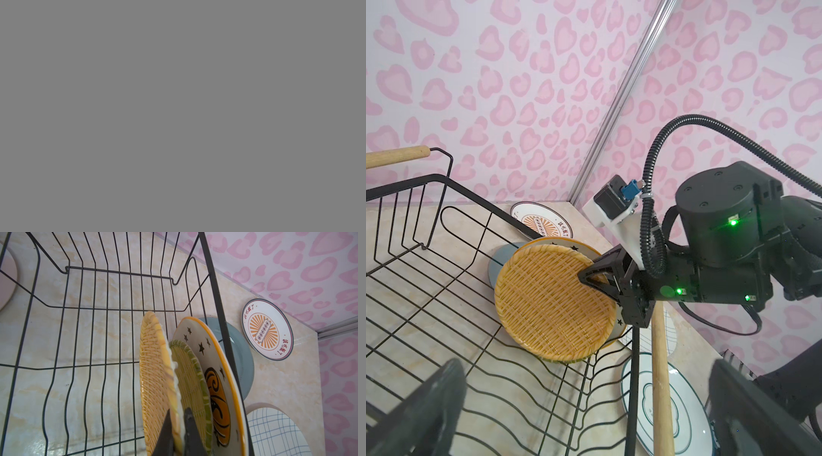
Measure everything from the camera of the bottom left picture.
How far does the green-rimmed woven plate @ (186, 371) lie from the point of view of this shot? [cm]
Answer: 16.6
From this vantage point, how far off is the point at (281, 299)? [cm]
Answer: 47.8
How far does the point at (313, 296) lie from the point of view of this shot? [cm]
Answer: 43.0
Tell which is farther away: the point at (286, 285) or the point at (237, 403).
Answer: point at (286, 285)
The point at (49, 426) closer than 50cm to the lens?
Answer: yes
Depth to the point at (90, 421), please. [cm]
Answer: 23.2
